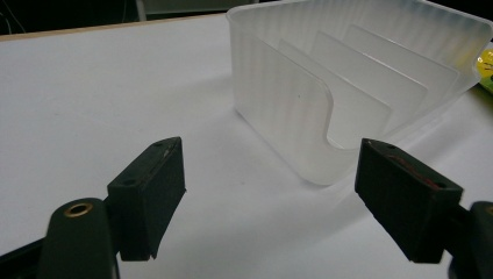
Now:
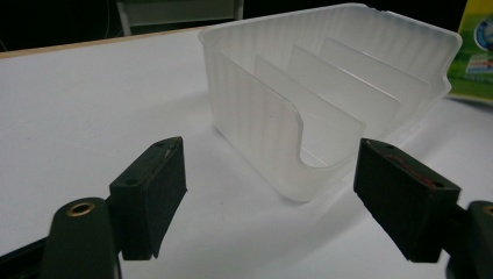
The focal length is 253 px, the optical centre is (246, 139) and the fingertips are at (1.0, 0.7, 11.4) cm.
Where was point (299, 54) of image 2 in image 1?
[323, 39]
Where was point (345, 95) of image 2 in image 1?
[370, 82]
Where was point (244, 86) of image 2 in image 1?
[272, 66]
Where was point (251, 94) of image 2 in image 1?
[279, 74]
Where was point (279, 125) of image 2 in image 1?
[307, 105]
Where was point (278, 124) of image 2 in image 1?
[305, 104]
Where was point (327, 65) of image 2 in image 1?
[352, 51]
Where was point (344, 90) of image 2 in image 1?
[370, 76]
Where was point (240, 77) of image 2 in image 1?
[267, 56]
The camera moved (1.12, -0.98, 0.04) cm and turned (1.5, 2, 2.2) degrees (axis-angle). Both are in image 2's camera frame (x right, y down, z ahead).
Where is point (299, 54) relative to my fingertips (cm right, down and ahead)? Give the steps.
Match in image 1: (323, 39)
Lens distortion: small
Without the rotation = (323, 39) rotated by (-1.5, -2, -2.2) degrees = (309, 45)
Disparity in x = 309 − 299 = 10 px
Pixels from centre = 309 − 246 = 63 px
Depth = (focal length × move right − pixels from centre × move ahead) / disparity = (253 × 1.12 − 63 × 0.04) / 10 = (283.36 − 2.52) / 10 = 280.84 / 10 = 28.1 cm
Right of the camera = (x − centre x) × depth / focal length = (299 − 246) × 28.1 / 253 = 5.9 cm
Down from the camera = (y − centre y) × depth / focal length = (54 − 139) × 28.1 / 253 = -9.4 cm
From the fingertips = (right, down, depth) − fingertips = (5.9, -9.4, 28.1) − (1.0, 0.7, 11.4) = (4.9, -10.1, 16.7) cm
Between the fingers? no
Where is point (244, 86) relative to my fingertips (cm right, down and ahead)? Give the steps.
Match in image 1: (272, 66)
Lens distortion: small
Without the rotation = (272, 66) rotated by (-1.5, -2, -2.2) degrees = (260, 73)
Disparity in x = 260 − 244 = 16 px
Pixels from centre = 260 − 246 = 14 px
Depth = (focal length × move right − pixels from centre × move ahead) / disparity = (253 × 1.12 − 14 × 0.04) / 16 = (283.36 − 0.56) / 16 = 282.8 / 16 = 17.7 cm
Right of the camera = (x − centre x) × depth / focal length = (244 − 246) × 17.7 / 253 = -0.1 cm
Down from the camera = (y − centre y) × depth / focal length = (86 − 139) × 17.7 / 253 = -3.7 cm
From the fingertips = (right, down, depth) − fingertips = (-0.1, -3.7, 17.7) − (1.0, 0.7, 11.4) = (-1.1, -4.4, 6.3) cm
Between the fingers? no
